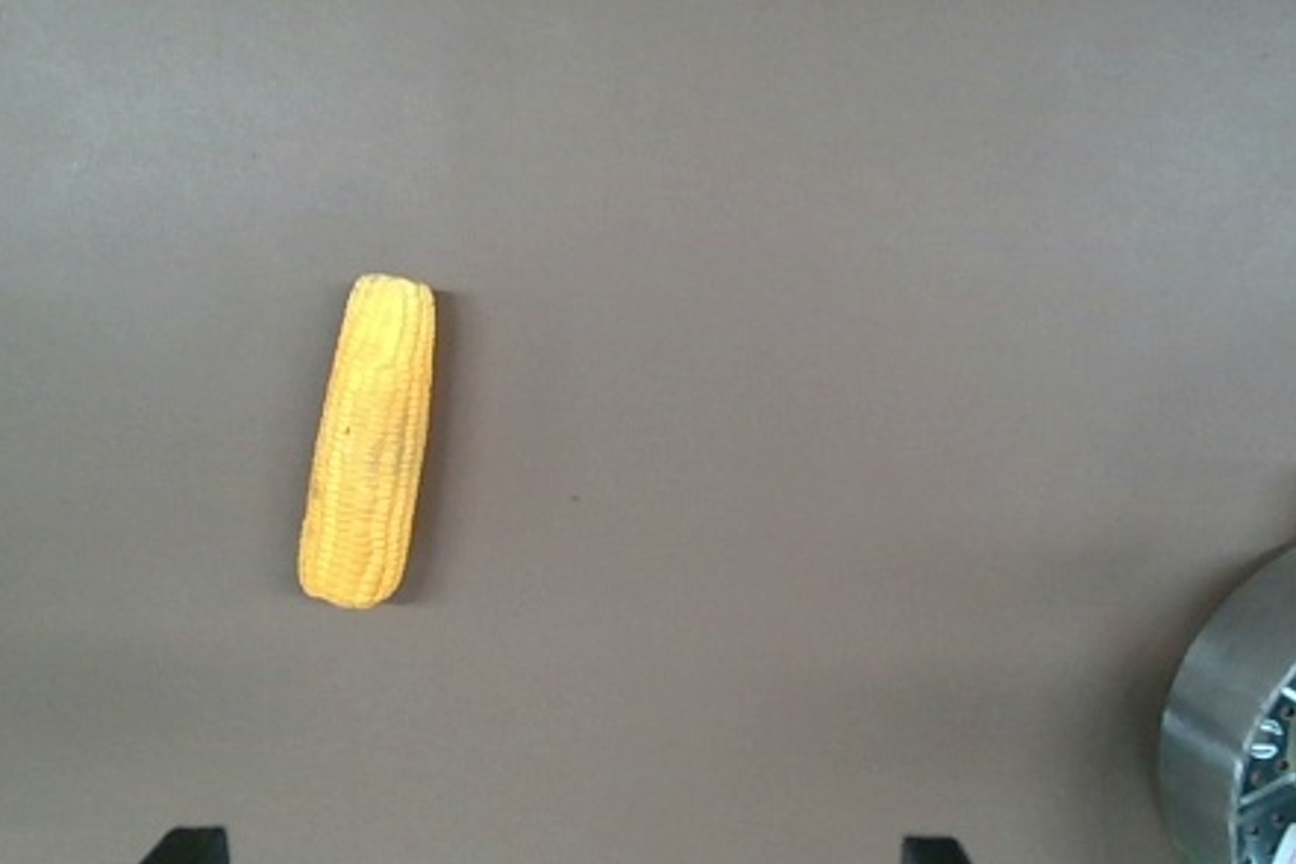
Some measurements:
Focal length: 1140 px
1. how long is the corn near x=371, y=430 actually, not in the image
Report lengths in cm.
~15.2 centimeters
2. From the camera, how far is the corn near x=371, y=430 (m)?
~0.509 meters
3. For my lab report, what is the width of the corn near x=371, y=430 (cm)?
~4.7 centimeters
